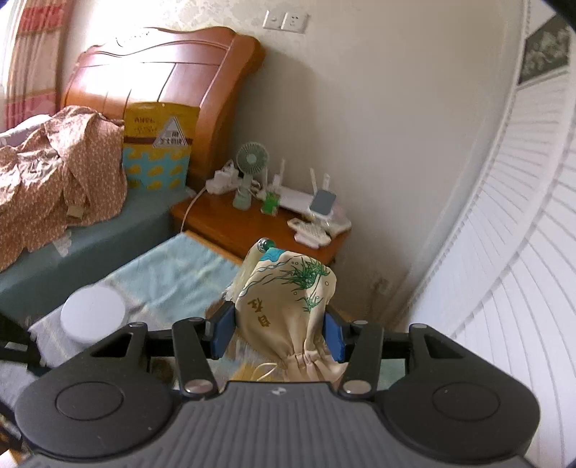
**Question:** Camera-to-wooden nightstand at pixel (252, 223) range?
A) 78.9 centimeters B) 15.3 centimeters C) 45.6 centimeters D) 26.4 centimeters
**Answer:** A) 78.9 centimeters

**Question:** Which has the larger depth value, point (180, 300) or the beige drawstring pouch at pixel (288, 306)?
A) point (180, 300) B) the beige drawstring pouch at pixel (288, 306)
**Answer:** A) point (180, 300)

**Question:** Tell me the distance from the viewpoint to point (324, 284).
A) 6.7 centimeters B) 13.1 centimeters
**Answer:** B) 13.1 centimeters

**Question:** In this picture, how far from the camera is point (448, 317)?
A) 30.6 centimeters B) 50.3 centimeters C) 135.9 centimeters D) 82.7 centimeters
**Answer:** B) 50.3 centimeters

